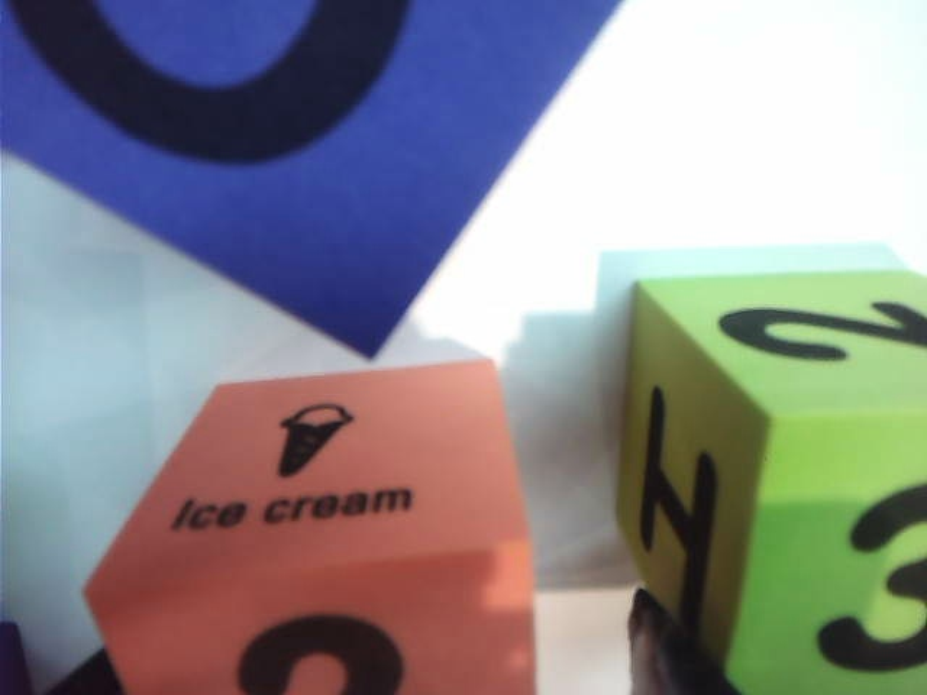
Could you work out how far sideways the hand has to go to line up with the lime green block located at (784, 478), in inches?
1.7 in right
